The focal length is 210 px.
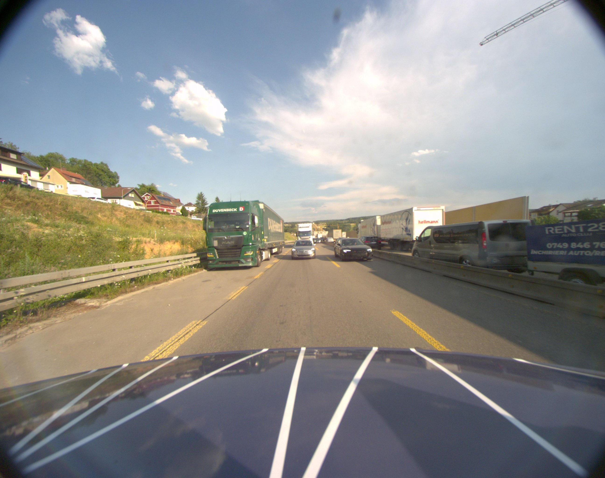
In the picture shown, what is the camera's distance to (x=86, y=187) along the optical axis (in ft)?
172

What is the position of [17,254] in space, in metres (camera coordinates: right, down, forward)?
(-9.54, 0.42, 7.07)

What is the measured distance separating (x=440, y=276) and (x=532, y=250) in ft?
8.11

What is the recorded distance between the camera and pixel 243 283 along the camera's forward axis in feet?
26.7

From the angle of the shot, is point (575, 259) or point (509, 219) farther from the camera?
point (509, 219)

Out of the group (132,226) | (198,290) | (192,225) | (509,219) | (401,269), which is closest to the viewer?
(198,290)

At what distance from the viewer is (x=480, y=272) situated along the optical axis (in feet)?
23.0

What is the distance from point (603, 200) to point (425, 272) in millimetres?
117186

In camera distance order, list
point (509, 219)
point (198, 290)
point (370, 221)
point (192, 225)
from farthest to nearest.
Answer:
point (192, 225) → point (370, 221) → point (509, 219) → point (198, 290)

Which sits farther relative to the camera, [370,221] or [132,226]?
[132,226]

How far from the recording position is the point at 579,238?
4.74 m

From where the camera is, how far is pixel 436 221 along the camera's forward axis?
55.4 feet

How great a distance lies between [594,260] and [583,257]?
19 cm

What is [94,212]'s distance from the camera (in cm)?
3011

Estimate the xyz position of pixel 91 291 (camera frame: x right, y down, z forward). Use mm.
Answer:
(-5625, 1337, 5634)

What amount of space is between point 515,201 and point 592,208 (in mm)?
82045

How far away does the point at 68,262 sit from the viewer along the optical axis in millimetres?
8258

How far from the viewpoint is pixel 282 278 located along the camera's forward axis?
9.04 m

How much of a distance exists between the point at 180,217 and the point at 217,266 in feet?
201

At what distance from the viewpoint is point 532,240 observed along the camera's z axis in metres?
6.22

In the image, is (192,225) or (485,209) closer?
(485,209)

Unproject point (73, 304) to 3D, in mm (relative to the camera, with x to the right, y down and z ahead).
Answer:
(-6349, 1727, 5863)

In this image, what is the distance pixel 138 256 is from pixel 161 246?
5652 millimetres
